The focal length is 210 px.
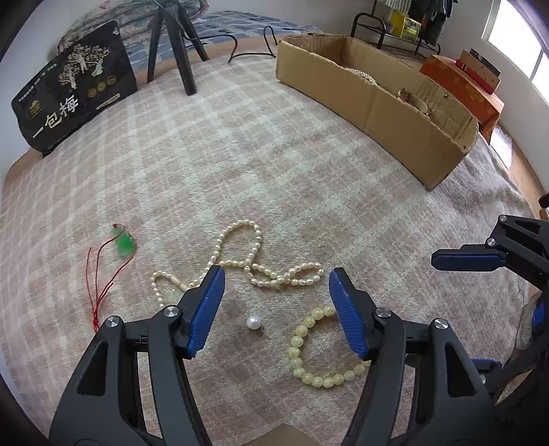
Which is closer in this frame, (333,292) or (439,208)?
(333,292)

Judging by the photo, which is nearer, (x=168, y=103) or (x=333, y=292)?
(x=333, y=292)

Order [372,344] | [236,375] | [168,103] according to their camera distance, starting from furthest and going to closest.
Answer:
[168,103] → [236,375] → [372,344]

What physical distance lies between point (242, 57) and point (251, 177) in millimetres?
292

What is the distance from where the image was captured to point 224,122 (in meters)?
0.205

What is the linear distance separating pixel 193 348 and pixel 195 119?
223 millimetres

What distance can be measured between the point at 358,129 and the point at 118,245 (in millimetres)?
262

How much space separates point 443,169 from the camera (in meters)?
0.148

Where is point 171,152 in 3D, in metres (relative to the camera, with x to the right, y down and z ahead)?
(-0.101, -0.063, 0.183)

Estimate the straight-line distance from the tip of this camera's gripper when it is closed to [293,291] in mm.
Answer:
18

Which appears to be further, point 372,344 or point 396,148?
point 396,148

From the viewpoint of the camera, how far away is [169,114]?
21.5 centimetres

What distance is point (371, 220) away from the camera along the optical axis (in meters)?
0.158

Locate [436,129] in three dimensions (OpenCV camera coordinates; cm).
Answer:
(13.7, -7.4, 12.9)

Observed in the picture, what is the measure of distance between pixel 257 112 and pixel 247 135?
4.1 cm

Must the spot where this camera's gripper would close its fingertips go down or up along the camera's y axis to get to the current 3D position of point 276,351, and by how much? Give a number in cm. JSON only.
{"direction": "down", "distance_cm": 4.9}

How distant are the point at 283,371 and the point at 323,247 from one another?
9.0 centimetres

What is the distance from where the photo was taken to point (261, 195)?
0.536 feet

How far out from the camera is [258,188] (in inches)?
6.55

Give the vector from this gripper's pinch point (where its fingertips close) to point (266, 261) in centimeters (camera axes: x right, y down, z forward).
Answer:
(-0.6, -0.5, 0.9)

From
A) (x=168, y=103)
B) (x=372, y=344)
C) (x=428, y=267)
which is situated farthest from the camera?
(x=168, y=103)

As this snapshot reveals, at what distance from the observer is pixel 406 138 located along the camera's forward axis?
0.164 meters

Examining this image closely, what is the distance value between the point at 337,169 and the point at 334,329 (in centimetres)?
13.1

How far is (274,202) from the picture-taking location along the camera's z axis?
6.34 inches

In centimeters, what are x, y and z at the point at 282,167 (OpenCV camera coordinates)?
(0.6, -4.2, 17.8)

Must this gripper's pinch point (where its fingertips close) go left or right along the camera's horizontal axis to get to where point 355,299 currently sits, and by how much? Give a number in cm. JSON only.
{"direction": "right", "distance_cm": 3.7}

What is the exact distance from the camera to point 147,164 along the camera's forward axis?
17.6 centimetres
